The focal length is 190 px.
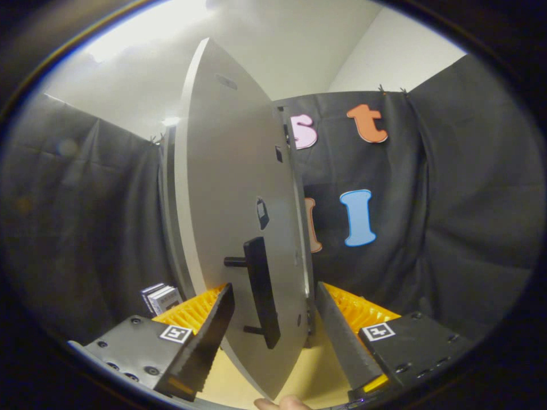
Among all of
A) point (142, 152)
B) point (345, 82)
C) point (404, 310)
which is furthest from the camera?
point (345, 82)

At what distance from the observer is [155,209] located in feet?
3.819

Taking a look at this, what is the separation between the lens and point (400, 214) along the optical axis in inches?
31.72

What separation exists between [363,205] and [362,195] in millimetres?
64

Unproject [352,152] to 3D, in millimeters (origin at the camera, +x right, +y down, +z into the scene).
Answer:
(411, -323, 888)

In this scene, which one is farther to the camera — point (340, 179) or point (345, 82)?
point (345, 82)

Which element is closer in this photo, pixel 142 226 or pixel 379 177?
pixel 379 177

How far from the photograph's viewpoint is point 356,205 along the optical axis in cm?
89.4

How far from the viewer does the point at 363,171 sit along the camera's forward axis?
2.867ft

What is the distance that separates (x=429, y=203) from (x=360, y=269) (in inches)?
22.71

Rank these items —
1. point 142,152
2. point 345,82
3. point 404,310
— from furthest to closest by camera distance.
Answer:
point 345,82 > point 142,152 > point 404,310

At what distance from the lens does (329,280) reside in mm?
950

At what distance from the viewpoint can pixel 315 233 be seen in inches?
38.09

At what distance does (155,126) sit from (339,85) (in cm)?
224.6

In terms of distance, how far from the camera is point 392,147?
2.669 ft

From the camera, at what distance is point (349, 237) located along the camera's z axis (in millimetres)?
909

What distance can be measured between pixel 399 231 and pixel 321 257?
0.459 m

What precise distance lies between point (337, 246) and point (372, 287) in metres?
0.385

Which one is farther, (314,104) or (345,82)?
(345,82)

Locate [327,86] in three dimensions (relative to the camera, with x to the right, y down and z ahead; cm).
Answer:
(80.9, -210.8, 224.1)

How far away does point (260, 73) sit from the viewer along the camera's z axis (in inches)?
62.58

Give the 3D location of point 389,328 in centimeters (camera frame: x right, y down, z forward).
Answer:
(6.0, 7.4, 6.2)

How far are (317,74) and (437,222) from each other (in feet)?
8.492
